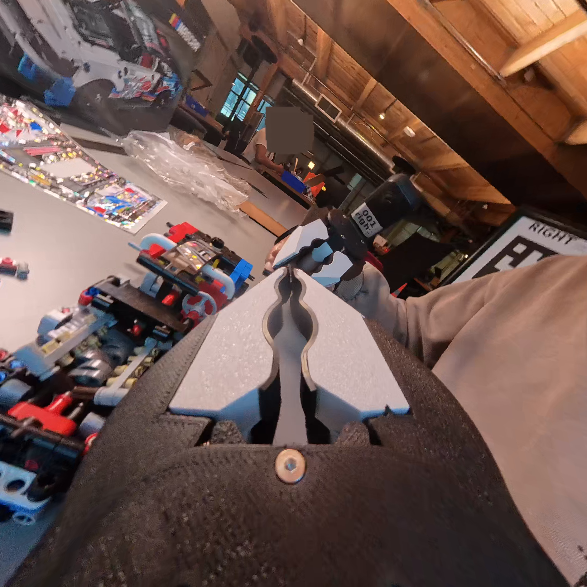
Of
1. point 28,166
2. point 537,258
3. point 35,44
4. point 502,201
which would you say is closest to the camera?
point 28,166

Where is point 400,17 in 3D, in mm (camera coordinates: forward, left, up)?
(2906, -1241, 3191)

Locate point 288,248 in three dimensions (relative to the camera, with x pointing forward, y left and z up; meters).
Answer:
(0.244, 0.004, 0.045)

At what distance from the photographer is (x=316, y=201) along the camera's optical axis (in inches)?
183.78

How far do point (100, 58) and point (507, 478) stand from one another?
0.729 m

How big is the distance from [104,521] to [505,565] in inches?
2.57

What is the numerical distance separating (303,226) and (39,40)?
429 millimetres

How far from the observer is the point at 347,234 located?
1.023 feet

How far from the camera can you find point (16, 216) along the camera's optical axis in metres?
0.204

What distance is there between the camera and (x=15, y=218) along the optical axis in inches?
7.94

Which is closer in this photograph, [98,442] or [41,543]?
[98,442]

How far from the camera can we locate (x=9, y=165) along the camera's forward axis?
244mm

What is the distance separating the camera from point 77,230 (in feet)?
0.771

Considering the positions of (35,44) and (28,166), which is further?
(35,44)

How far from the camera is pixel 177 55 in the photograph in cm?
50.1

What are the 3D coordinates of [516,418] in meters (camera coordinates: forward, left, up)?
(0.228, -0.202, -0.112)

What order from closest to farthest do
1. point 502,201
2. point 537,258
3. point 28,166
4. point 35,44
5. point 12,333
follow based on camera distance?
1. point 12,333
2. point 28,166
3. point 35,44
4. point 537,258
5. point 502,201

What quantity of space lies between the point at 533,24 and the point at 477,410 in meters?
4.390

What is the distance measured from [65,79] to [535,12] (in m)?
4.283

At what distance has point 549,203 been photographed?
369.5cm

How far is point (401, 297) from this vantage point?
3050mm

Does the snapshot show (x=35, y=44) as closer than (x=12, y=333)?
No

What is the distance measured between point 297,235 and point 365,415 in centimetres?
21.4
